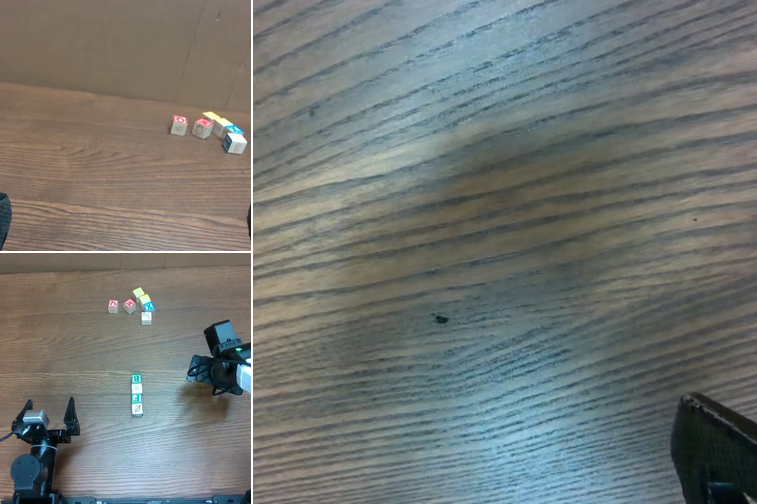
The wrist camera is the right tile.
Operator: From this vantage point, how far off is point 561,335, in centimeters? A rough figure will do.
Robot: It's 16cm away.
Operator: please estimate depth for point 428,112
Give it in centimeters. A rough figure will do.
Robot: It's about 14cm away.
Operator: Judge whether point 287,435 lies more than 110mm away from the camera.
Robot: Yep.
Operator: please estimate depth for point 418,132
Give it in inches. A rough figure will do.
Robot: 6in or so.
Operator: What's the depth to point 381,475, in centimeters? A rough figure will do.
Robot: It's 17cm away.
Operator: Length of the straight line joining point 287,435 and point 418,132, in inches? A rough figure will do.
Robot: 5in or so.
